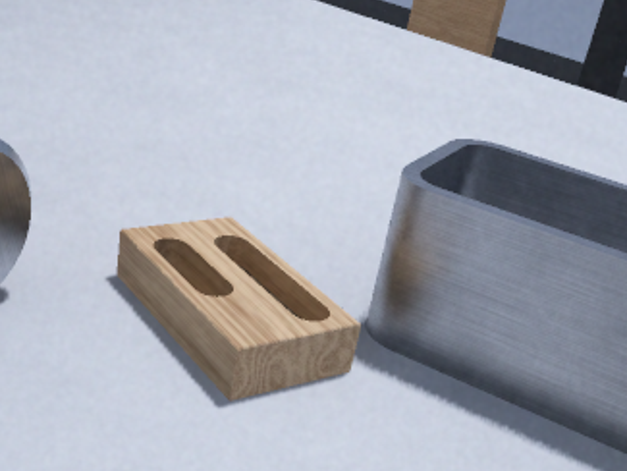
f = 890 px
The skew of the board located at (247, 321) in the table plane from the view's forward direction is 40°.
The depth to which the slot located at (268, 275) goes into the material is 0.01 metres.
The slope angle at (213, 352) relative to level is 90°.
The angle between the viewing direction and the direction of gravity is 66°.
